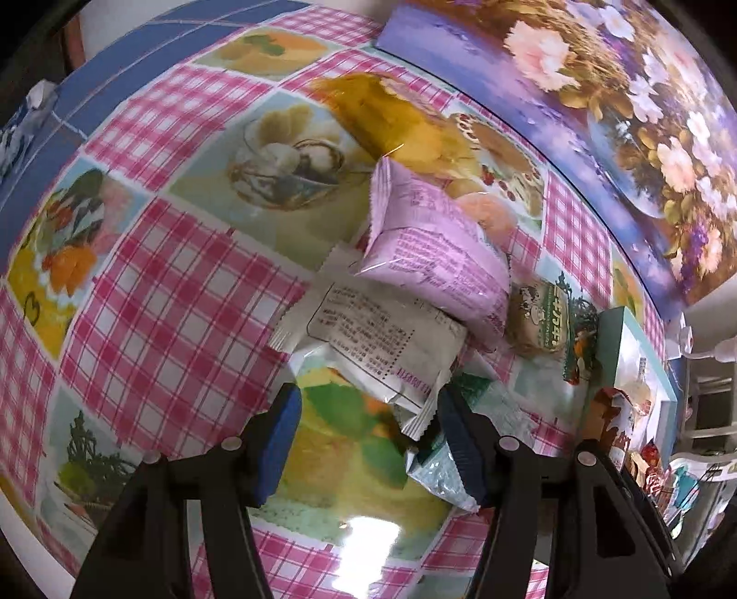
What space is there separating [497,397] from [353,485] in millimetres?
85

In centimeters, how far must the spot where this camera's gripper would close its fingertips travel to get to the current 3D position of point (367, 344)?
2.4

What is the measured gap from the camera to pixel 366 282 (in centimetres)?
12.7

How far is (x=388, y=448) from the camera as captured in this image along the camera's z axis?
13.3 cm

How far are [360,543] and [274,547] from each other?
4.7 cm

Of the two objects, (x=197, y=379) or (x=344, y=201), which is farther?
(x=344, y=201)

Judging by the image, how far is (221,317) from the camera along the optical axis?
0.407 feet

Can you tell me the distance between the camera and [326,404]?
0.130m

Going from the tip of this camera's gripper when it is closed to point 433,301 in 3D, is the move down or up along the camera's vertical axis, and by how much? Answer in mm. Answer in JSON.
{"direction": "up", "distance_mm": 42}

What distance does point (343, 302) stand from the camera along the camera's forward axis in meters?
0.124

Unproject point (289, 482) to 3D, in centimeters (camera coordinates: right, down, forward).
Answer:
(-3.8, 8.0, 11.7)

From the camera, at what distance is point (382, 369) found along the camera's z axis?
0.122 metres

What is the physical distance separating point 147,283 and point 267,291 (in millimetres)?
70

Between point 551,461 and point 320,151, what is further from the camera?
point 320,151

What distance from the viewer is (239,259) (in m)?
0.132

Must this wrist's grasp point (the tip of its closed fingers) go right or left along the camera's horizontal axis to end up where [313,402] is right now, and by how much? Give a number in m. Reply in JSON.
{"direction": "left", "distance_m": 0.025}

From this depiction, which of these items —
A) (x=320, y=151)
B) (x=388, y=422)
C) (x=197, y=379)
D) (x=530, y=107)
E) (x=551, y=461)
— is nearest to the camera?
(x=551, y=461)

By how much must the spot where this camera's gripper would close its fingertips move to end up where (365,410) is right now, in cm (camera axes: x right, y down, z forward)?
(-0.1, 1.2, 0.4)

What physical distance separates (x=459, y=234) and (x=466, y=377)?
0.075 meters

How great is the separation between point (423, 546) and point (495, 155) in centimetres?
30.5

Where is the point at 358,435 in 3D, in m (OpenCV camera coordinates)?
(-0.004, 0.058, 0.131)

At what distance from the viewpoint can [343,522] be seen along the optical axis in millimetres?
118

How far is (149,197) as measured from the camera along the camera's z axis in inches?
4.79

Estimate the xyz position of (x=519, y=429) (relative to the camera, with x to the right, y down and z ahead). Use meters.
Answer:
(0.081, 0.060, 0.126)

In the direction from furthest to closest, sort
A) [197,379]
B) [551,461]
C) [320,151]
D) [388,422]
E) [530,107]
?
[530,107] > [320,151] > [388,422] > [197,379] > [551,461]

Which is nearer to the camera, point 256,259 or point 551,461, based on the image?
point 551,461

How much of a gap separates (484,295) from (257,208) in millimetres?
126
